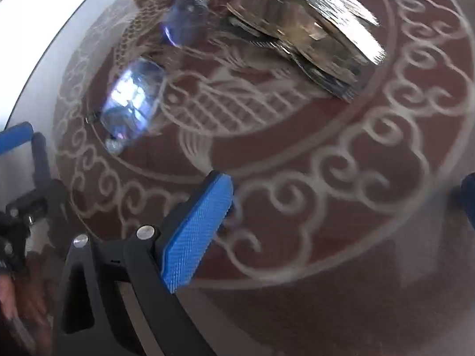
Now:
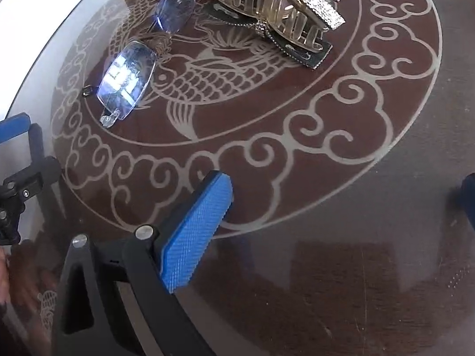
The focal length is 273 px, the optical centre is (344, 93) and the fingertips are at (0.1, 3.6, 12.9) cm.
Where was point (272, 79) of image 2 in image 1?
[298, 110]
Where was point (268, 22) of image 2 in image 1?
[294, 44]
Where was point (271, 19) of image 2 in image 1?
[297, 41]
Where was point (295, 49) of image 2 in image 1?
[324, 76]
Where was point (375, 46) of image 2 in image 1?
[409, 74]
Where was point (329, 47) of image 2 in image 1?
[361, 75]
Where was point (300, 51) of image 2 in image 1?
[330, 79]
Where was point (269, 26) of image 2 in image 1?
[294, 48]
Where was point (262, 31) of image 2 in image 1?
[287, 53]
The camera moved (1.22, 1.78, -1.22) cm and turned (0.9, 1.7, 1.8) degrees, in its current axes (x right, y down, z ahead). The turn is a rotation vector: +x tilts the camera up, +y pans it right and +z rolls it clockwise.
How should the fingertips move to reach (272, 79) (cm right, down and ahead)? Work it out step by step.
Match in image 1: (298, 110)
Lens distortion: small
Corrected for the turn = (298, 110) rotated by (-0.9, -1.7, -1.8) degrees = (290, 116)
Parallax in y = 116 - 79 = 37 px
Pixels from centre = 116 - 93 = 23 px
Depth = (focal length * move down - pixels from centre * move ahead) / parallax = (273 * 1.78 - 23 * (-1.22)) / 37 = (485.94 - (-28.06)) / 37 = 514 / 37 = 13.9 cm
Right of the camera = (x - centre x) * depth / focal length = (272 - 344) * 13.9 / 273 = -3.7 cm
Down from the camera = (y - centre y) * depth / focal length = (79 - 93) * 13.9 / 273 = -0.7 cm
From the fingertips = (right, down, depth) - fingertips = (-3.7, -0.7, 13.9) - (0.1, 3.6, 12.9) = (-3.8, -4.3, 1.0) cm
Between the fingers? no
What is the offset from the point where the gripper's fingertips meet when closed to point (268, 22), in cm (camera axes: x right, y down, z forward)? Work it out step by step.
Match in image 1: (294, 44)
Lens distortion: too large to triangulate
Estimated depth ≈ 14.1 cm
Right of the camera ≈ -4.1 cm
Down from the camera ≈ -3.9 cm
From the fingertips = (right, down, depth) - fingertips = (-4.1, -3.9, 14.1) - (0.1, 3.6, 12.9) = (-4.2, -7.5, 1.2) cm
Between the fingers? no
